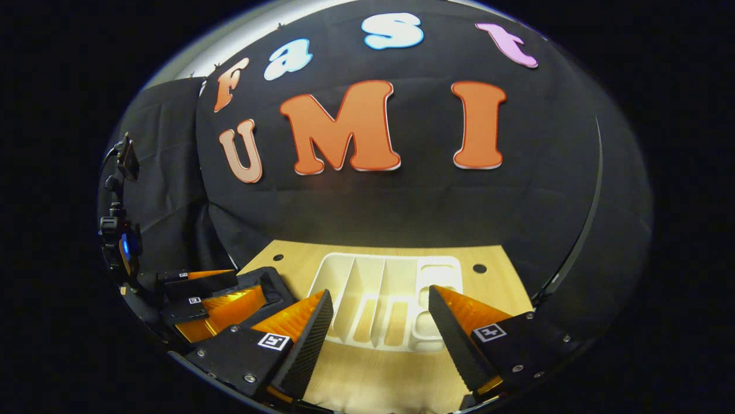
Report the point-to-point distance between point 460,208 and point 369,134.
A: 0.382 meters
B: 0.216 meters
A
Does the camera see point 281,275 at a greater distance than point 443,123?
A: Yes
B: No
A
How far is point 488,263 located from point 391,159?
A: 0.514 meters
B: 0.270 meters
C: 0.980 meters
A
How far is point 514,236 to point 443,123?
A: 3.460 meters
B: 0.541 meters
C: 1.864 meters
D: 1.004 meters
B
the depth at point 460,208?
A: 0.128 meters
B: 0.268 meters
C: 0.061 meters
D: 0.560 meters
D
